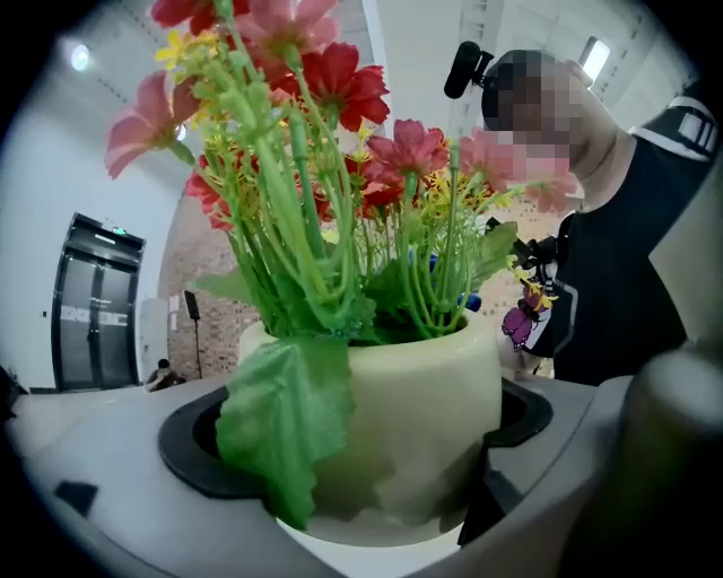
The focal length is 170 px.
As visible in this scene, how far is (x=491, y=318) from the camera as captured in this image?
1.409 meters

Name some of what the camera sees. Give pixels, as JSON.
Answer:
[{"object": "flowers", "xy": [328, 158]}, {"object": "flower pot", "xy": [418, 419]}]

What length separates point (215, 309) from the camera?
1.998 m

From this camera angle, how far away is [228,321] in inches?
75.40
